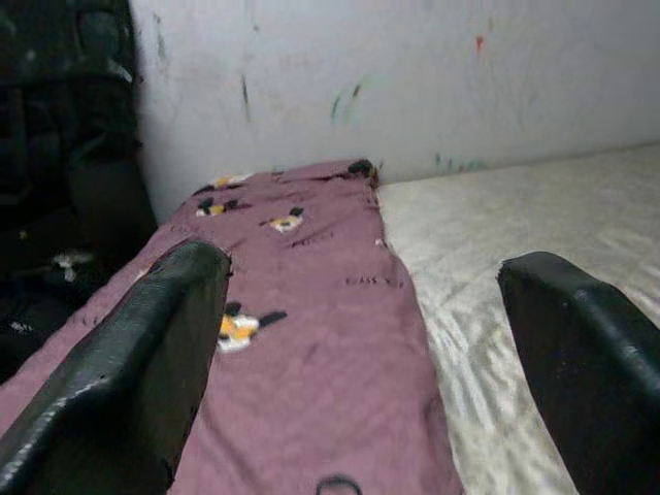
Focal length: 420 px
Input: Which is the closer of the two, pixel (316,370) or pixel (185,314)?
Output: pixel (185,314)
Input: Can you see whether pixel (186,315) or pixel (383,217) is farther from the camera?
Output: pixel (383,217)
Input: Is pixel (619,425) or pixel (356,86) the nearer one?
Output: pixel (619,425)
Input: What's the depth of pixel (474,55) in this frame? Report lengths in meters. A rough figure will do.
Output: 1.27 metres
